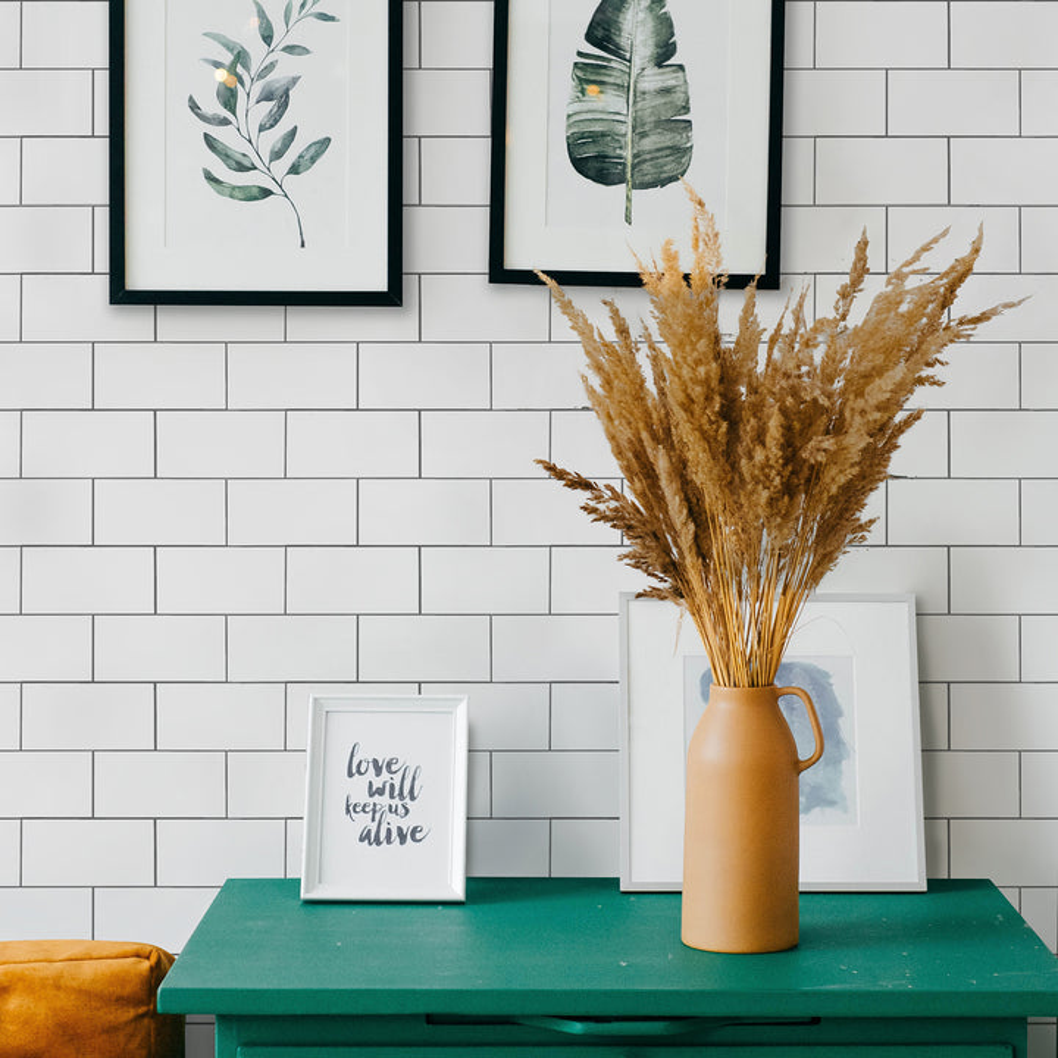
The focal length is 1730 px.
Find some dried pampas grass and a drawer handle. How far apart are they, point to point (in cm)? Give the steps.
Dried pampas grass: at (754, 434), depth ≈ 173.3 cm
Drawer handle: at (616, 1026), depth ≈ 172.6 cm
Difference across the image ≈ 60.9 cm
Depth difference = 173.3 − 172.6 = 0.7 cm
Straight-line distance = √(difference across the image² + depth difference²) = √(60.9² + 0.7²) = 60.9 cm
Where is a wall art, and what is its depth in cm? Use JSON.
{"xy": [850, 764], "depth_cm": 206.3}
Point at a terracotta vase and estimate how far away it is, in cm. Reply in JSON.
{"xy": [744, 823], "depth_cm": 180.7}
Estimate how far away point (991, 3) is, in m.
2.102
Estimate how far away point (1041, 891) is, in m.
2.110
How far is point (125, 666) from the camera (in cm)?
211.5
